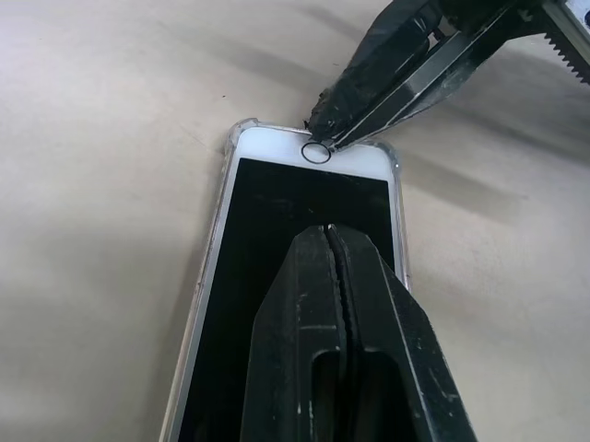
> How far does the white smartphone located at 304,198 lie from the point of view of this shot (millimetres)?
117 mm
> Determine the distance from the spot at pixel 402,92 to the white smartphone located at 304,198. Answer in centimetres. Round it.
5 cm
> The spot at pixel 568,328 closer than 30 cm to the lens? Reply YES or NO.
YES
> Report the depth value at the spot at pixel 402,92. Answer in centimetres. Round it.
12 cm
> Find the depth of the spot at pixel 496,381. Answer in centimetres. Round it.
10 cm
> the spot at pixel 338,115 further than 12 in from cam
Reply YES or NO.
NO
